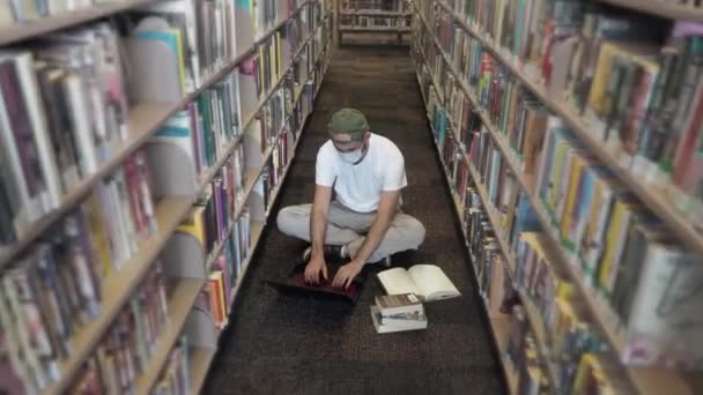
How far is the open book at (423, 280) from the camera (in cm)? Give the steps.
Opposite edges: (380, 282), (453, 283)
Physical span ~ 33.8 cm
Span in the image = sqrt((453 - 380)**2 + (283 - 282)**2) = 73 px
Focal length ~ 550 px
Distance = focal length * physical span / span in the image = 550 * 33.8 / 73 = 254.7 cm
